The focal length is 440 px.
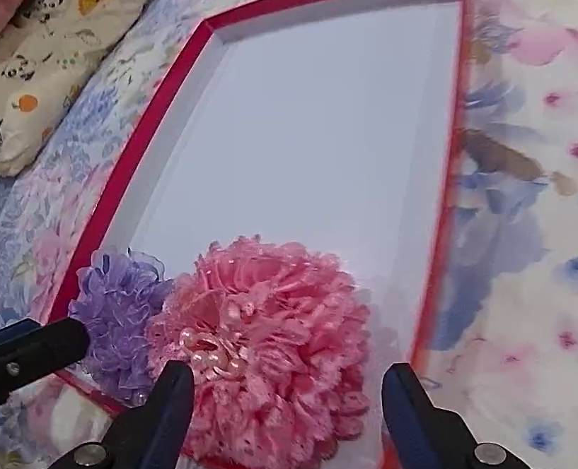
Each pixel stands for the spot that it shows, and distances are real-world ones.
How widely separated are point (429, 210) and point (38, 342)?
0.554ft

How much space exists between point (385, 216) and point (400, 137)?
0.148ft

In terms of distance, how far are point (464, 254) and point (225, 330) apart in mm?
99

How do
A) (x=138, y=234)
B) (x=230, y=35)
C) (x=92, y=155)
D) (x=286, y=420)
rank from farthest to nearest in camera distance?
(x=92, y=155) → (x=230, y=35) → (x=138, y=234) → (x=286, y=420)

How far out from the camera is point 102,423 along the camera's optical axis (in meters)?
0.209

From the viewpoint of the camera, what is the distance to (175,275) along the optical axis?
23.5cm

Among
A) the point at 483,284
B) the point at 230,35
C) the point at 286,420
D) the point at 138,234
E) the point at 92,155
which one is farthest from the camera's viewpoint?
the point at 92,155

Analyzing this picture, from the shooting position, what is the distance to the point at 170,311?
0.584ft

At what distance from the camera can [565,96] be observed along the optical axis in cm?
17.1

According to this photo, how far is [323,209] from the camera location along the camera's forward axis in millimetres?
207

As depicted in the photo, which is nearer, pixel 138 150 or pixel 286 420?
pixel 286 420

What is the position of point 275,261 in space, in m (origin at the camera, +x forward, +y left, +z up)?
(0.170, 0.005, -0.011)

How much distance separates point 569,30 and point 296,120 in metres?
0.168

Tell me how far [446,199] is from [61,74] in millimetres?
476

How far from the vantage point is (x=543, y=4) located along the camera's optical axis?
0.659ft

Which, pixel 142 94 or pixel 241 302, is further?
pixel 142 94

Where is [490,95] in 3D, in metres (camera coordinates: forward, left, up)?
(0.193, -0.100, 0.070)

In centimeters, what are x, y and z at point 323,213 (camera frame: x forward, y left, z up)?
(20.6, -1.6, 1.0)

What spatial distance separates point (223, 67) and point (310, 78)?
0.091m

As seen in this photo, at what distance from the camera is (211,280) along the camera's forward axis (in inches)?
6.89

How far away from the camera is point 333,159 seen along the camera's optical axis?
0.220 meters

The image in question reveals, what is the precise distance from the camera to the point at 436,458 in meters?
0.075

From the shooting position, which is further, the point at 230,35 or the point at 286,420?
the point at 230,35
